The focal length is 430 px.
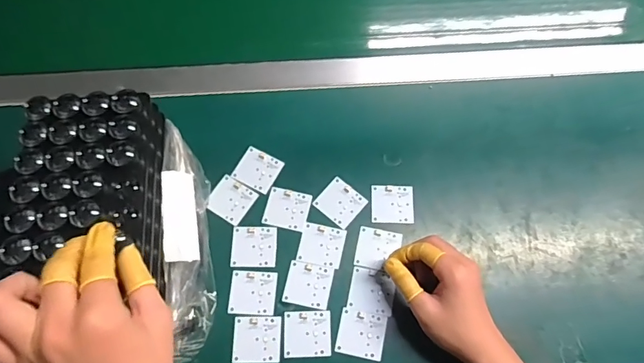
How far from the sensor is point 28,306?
0.838ft

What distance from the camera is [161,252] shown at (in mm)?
373

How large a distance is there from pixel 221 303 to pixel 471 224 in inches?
11.10

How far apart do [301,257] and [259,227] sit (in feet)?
0.19

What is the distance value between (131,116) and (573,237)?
460 mm

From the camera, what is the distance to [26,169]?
34.8cm

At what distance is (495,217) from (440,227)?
0.06m

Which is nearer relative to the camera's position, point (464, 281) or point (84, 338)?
point (84, 338)

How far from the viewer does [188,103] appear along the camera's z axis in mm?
502

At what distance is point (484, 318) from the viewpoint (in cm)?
39.0

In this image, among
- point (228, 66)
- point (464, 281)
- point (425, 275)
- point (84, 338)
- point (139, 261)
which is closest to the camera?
point (84, 338)

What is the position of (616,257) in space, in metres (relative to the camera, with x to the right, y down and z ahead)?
(0.318, 0.082, 0.449)

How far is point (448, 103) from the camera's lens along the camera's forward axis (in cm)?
51.0

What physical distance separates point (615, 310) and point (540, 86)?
26.3cm

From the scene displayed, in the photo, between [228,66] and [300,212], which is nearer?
[300,212]

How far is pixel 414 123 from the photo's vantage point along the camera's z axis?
50.9cm

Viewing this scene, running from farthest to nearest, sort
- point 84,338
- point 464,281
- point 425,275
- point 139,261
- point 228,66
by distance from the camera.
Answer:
point 228,66 > point 425,275 > point 464,281 > point 139,261 > point 84,338

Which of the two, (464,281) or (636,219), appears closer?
(464,281)

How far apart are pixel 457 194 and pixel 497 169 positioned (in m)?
0.06

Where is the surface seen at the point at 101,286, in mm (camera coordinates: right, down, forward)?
(-134, 64, 268)

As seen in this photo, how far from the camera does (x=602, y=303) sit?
0.44 m

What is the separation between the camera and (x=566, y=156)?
49.1 centimetres

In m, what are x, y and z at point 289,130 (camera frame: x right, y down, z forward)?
(-0.038, -0.061, 0.515)
